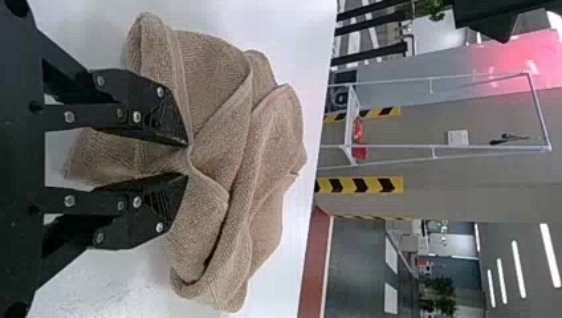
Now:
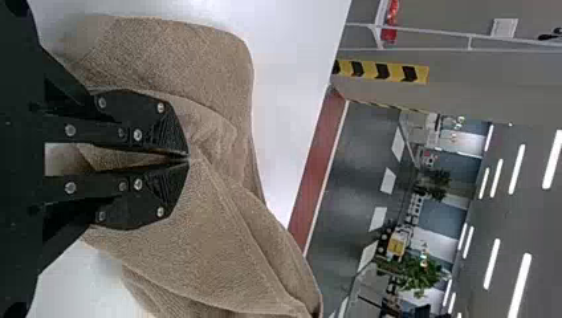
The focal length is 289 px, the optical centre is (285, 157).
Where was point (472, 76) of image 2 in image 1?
[445, 181]
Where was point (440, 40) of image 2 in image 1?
[406, 152]
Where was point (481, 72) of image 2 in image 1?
[452, 176]
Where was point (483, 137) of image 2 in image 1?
[471, 237]
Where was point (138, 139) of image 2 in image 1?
moved
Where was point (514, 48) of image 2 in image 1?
[474, 153]
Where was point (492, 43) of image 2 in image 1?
[453, 150]
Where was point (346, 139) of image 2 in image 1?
[337, 257]
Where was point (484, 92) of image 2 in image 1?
[461, 194]
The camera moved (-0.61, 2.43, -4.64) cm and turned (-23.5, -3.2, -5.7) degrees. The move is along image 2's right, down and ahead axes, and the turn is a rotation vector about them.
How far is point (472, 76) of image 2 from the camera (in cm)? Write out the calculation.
Match in image 1: (445, 181)
Lens distortion: small
Corrected for the turn = (445, 181) rotated by (23.5, 3.2, 5.7) degrees = (477, 76)
Shift in x = 477 - 472 = 5 px, too small to triangulate
Depth by eye ≈ 181.9 cm
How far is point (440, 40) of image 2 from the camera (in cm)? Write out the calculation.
Match in image 1: (406, 152)
Lens distortion: small
Corrected for the turn = (406, 152) rotated by (23.5, 3.2, 5.7) degrees = (444, 39)
Shift in x = 444 - 440 = 4 px, too small to triangulate
Depth by eye ≈ 189.0 cm
